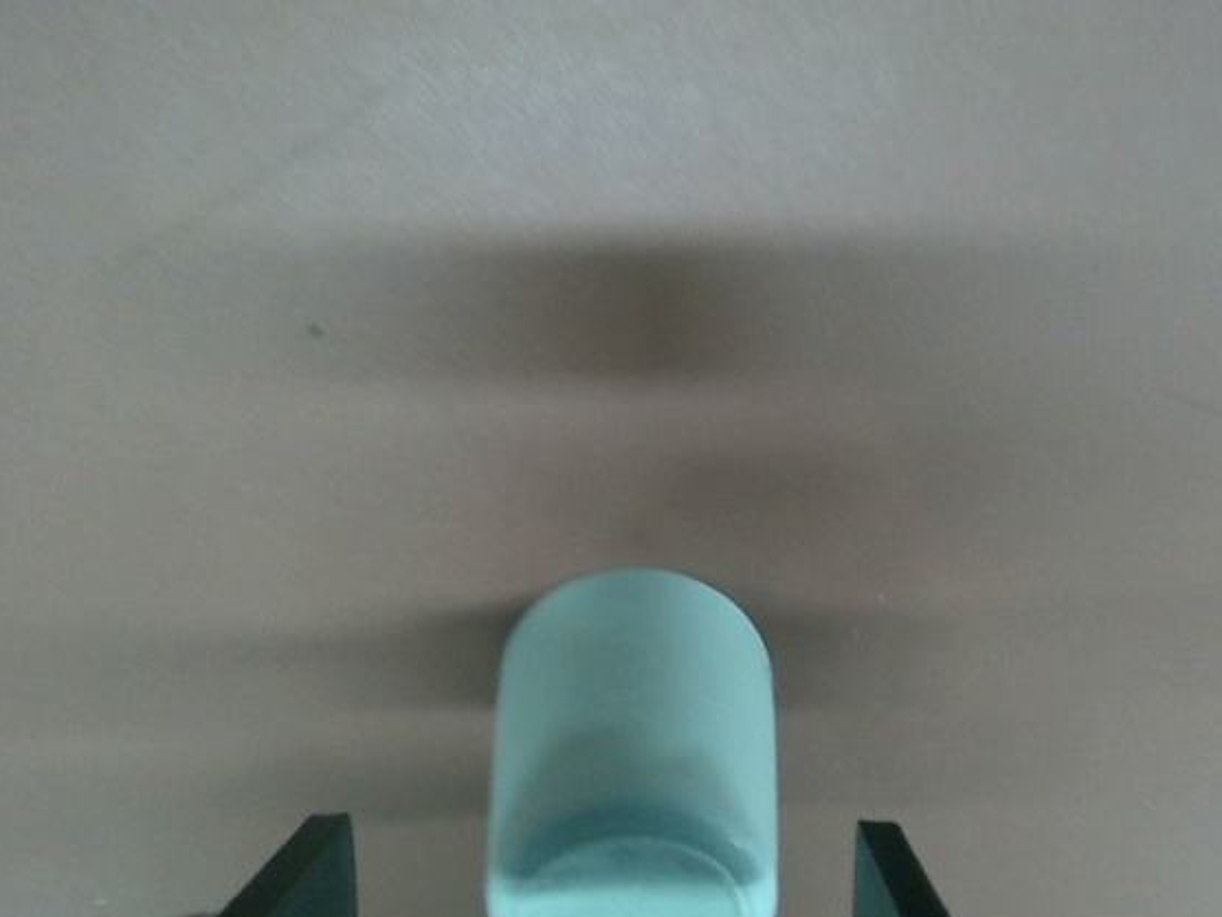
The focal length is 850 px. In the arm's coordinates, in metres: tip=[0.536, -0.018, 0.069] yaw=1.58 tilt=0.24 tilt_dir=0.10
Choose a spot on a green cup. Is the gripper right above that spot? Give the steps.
Green cup: pixel (636, 812)
Where the gripper would land: (613, 840)
Gap right in the picture ≈ 0.005 m
Gap up in the picture ≈ 0.011 m
Picture right, in the arm's axes = (cos(yaw), sin(yaw)) = (cos(1.58), sin(1.58)) = (-0.009, 1.000)
Picture up, in the arm's axes = (-sin(yaw), cos(yaw)) = (-1.000, -0.009)
Move = gap right × picture right + gap up × picture up = 0.005 × (-0.009, 1.000) + 0.011 × (-1.000, -0.009) = (-0.011, 0.005) m
Goal = tip + move = (0.536, -0.018) + (-0.011, 0.005) = (0.525, -0.013) m
Distance to move = √((-0.011)² + 0.005²) = 0.012 m
Lined up (within 0.02 m)? 0.012 < 0.02, so yes
